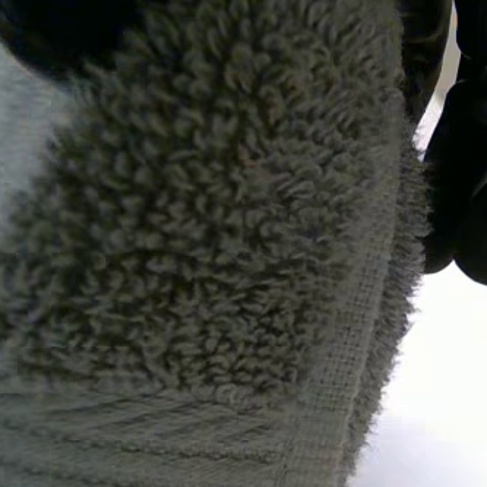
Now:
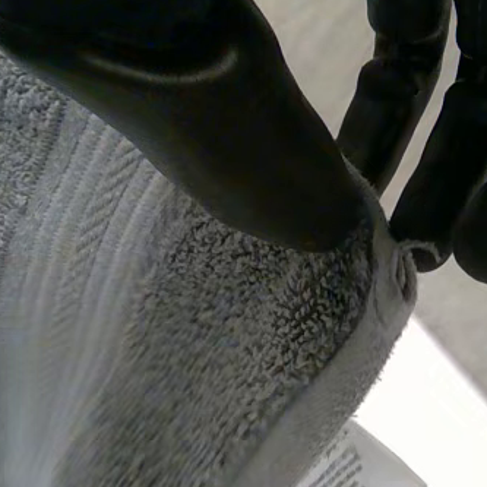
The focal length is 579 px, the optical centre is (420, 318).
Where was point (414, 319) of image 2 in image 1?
out of view
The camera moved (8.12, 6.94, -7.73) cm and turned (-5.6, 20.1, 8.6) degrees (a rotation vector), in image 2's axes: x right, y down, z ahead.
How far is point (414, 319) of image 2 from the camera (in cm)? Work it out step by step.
Same point in image 1: out of view, so can't triangulate
Depth ≈ 82.5 cm
